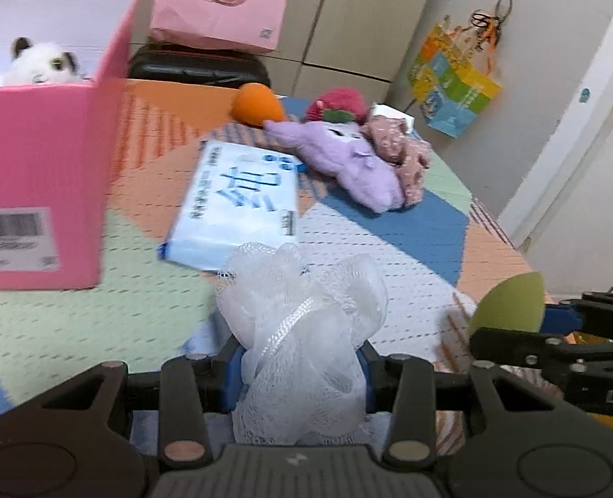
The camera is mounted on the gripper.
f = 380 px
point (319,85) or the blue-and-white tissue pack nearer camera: blue-and-white tissue pack
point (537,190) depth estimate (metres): 0.79
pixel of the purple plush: (342,162)
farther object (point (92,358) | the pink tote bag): pink tote bag
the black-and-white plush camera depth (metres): 0.20
